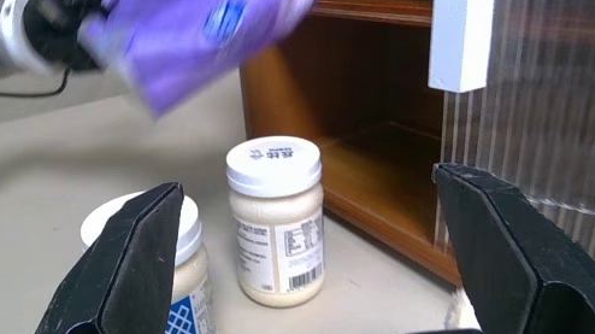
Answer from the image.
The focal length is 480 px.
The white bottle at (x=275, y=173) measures 4.7 cm across.
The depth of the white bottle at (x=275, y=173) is 24.6 cm.
